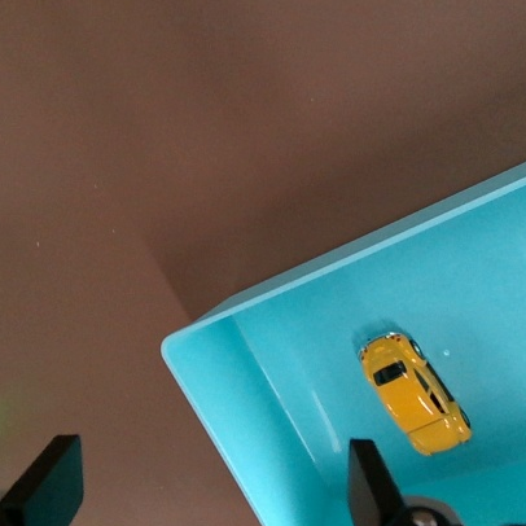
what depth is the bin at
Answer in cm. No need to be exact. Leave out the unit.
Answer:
45
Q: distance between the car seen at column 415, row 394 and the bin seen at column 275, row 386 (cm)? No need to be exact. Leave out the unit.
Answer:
13
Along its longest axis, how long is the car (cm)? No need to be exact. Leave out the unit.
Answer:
10
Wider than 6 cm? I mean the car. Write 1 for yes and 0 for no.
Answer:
0
